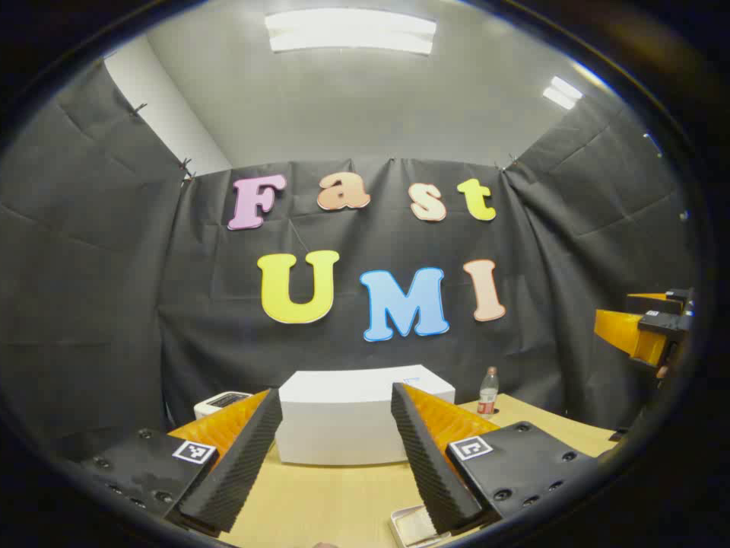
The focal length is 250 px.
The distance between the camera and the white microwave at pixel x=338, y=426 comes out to 46.0 cm.
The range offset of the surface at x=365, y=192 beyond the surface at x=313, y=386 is 61.8 cm.
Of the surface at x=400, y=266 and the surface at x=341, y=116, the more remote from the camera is the surface at x=341, y=116.
